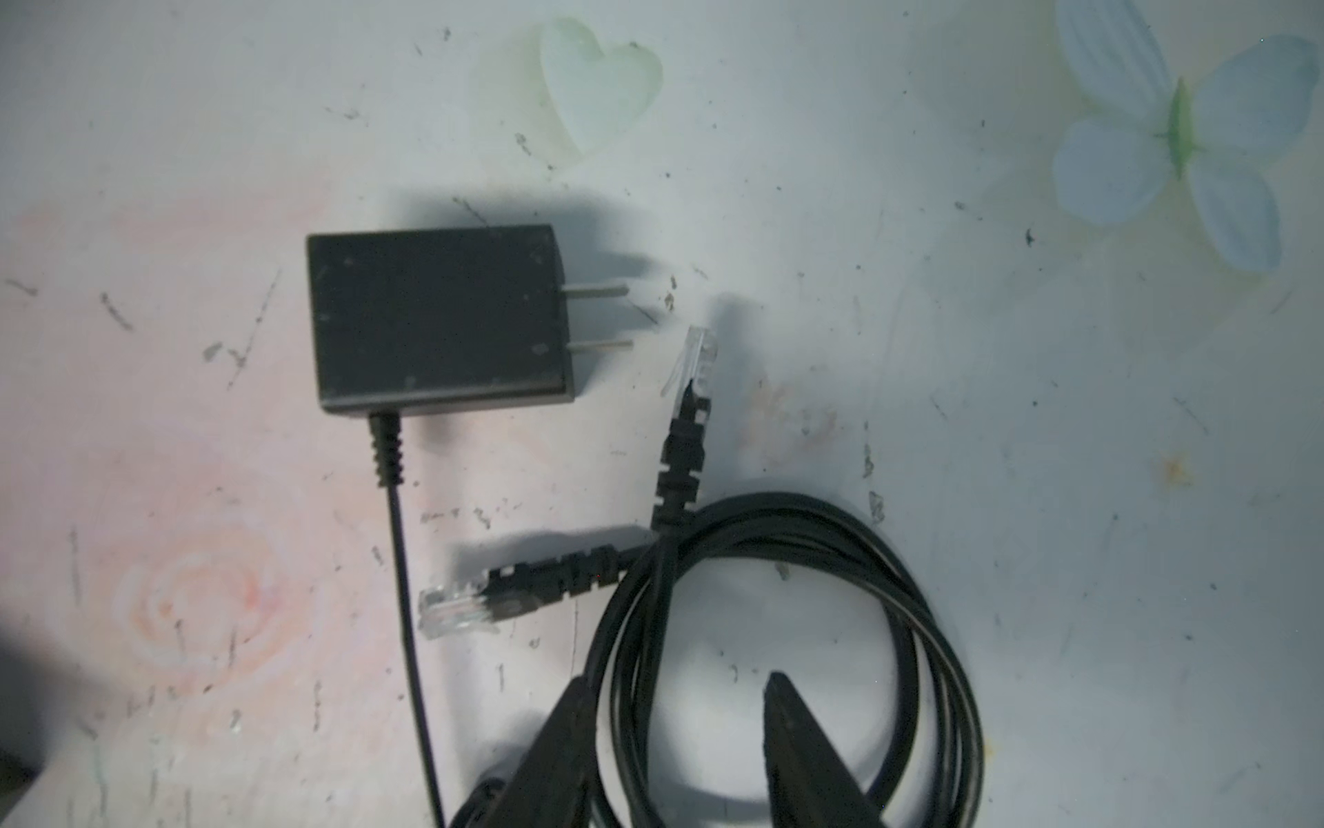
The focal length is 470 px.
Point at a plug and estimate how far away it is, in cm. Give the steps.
Pixel: (438, 308)
Opposite edges: (312, 326), (567, 314)
Span in pixels = sqrt((567 - 312)^2 + (326 - 314)^2) = 255 px
Actual span ≈ 5.1 cm
Depth = focal length * actual span / span in pixels = 470 * 5.1 / 255 = 9.4 cm
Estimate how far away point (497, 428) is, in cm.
12.2
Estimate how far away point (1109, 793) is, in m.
0.144
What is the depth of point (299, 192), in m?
0.118
